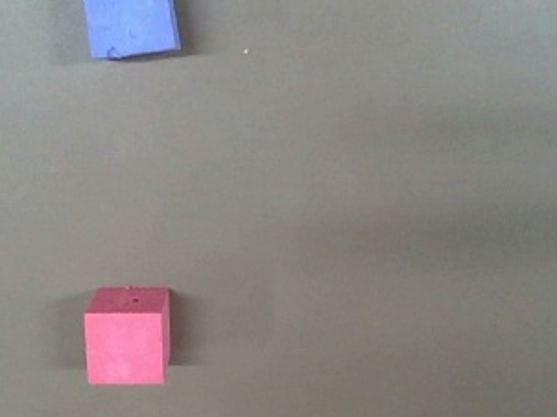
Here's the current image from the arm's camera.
Is the red-pink cube @ (128, 320) more than 5 centimetres wide?
yes
On screen, is the red-pink cube @ (128, 320) positioned down or up compared with the purple-blue cube @ (128, 0)?
down
Horizontally speaking, does the red-pink cube @ (128, 320) need to move left or right to be in the middle of the image?
right
